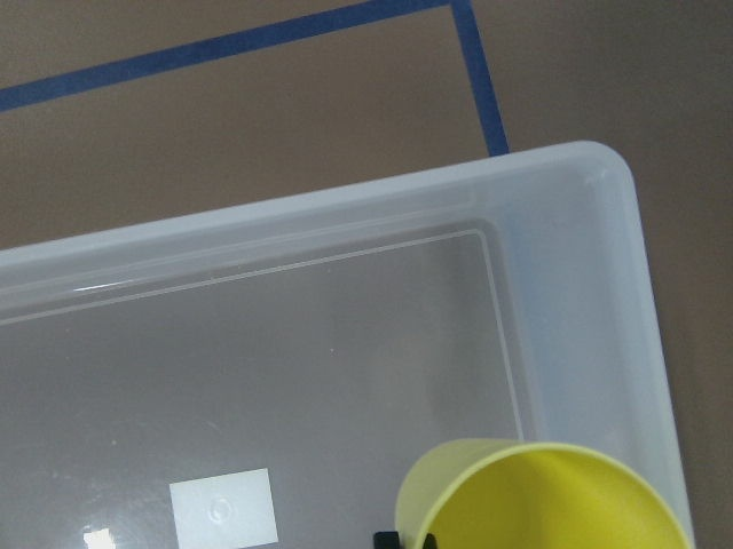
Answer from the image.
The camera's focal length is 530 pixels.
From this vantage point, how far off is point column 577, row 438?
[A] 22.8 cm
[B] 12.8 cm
[A]
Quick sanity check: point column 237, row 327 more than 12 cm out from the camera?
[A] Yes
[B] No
[A]
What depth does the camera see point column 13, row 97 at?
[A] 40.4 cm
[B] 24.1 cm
[B]
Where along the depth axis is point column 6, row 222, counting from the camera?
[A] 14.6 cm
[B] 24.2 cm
[B]
